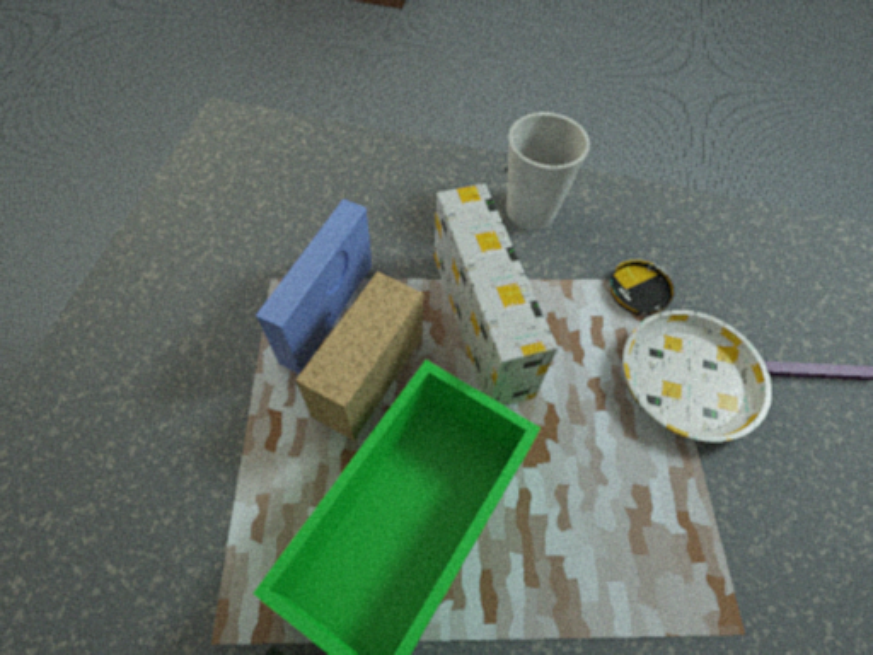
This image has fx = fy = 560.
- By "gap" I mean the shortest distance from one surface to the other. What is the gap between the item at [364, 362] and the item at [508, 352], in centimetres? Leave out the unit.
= 4
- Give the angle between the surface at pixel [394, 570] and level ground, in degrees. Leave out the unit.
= 0
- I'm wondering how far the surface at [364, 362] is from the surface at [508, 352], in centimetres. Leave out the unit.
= 12
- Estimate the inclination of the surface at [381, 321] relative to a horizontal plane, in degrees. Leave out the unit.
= 0
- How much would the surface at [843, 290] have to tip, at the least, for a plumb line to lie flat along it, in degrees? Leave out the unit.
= 90
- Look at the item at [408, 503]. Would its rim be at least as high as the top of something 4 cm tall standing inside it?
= Yes.
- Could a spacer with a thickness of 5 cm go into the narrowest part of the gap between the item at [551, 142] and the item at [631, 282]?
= Yes.
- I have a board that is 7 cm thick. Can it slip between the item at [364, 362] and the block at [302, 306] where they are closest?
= No.
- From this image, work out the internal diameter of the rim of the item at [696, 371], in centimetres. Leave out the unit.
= 13
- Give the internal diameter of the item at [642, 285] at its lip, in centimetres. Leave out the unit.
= 7
